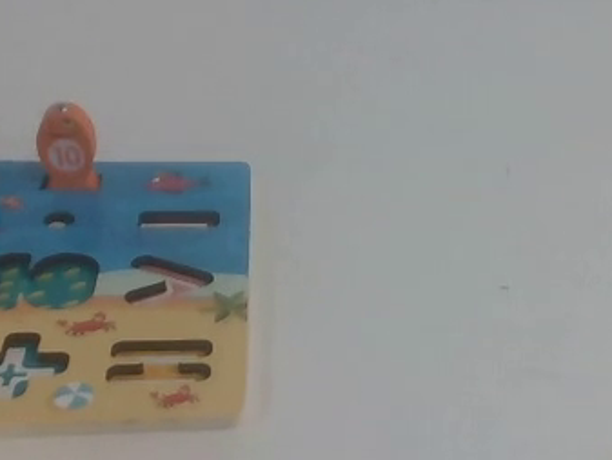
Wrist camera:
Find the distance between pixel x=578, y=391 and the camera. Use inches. 15.1
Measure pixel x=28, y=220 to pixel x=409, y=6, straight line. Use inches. 13.4
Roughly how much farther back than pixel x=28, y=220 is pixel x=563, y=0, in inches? 10.2
